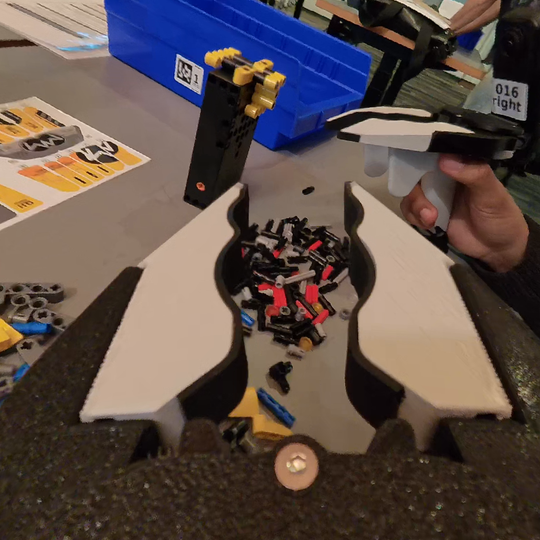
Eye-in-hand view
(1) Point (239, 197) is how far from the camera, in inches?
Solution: Measured from the camera, point (239, 197) is 4.8 in away.
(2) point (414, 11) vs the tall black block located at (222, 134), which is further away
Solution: Between point (414, 11) and the tall black block located at (222, 134), the more distant from the lens is point (414, 11).
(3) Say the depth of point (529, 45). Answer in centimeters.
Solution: The distance between the lens and point (529, 45) is 24.4 cm.
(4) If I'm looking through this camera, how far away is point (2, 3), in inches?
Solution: The camera is separated from point (2, 3) by 19.0 in.
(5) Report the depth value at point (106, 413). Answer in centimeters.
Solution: The estimated depth of point (106, 413) from the camera is 6.8 cm.
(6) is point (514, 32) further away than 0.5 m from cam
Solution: No.
